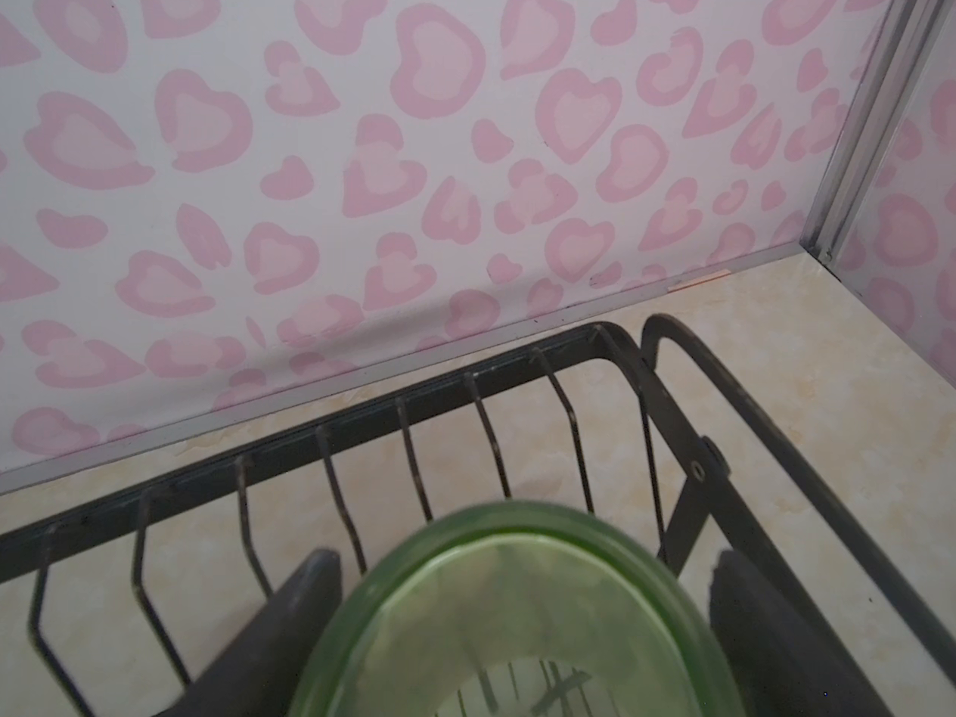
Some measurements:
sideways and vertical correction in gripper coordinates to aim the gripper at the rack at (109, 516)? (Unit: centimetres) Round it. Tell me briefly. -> It's 11 cm left and 3 cm down.
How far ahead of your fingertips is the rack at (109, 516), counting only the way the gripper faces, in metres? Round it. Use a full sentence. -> Ignoring sideways offset, the rack at (109, 516) is ahead of the fingertips along the tool axis by 0.04 m.
